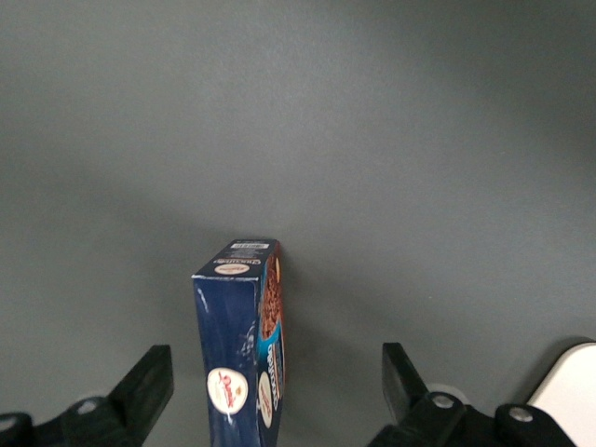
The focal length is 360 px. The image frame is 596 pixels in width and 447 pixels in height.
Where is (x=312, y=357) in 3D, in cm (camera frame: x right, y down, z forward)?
(1.0, 11.3, 31.7)

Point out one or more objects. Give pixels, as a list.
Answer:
- carton (240, 335)

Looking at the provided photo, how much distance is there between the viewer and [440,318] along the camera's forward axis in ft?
0.998

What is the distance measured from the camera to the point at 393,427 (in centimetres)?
8.8

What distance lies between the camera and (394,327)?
0.308 metres

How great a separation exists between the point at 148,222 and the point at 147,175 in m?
0.038

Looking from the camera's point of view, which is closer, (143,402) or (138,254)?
(143,402)

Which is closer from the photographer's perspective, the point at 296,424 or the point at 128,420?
the point at 128,420

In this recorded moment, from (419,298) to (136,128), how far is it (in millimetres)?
269

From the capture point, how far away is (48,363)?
32.6 cm

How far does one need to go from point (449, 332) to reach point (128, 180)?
29.7 cm

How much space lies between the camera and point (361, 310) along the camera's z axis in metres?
0.307

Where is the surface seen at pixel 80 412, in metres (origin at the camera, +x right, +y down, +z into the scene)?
(-0.062, 0.052, 0.101)

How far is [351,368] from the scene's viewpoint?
318 millimetres

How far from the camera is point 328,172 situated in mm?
287

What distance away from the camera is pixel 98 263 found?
309 millimetres

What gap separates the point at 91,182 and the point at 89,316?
11.8cm
